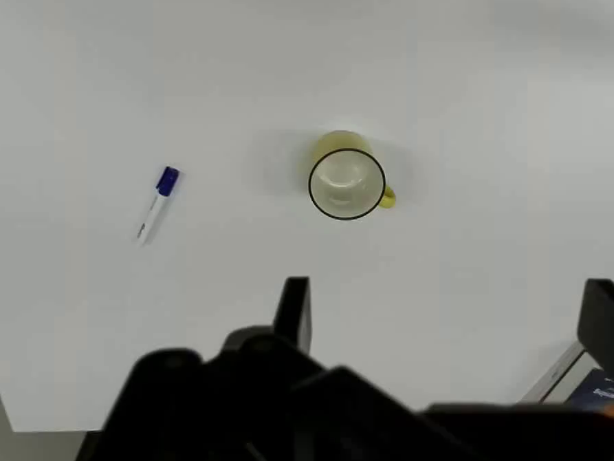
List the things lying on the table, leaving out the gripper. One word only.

One word won't cover it: a yellow mug, a white marker with a blue cap, and a partly hidden white and dark blue item at the lower right.

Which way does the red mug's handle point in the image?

The mug isn't red, it's yellow, and its handle points to the lower right.

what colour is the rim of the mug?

Black

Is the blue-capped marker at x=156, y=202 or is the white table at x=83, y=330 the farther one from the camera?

the white table

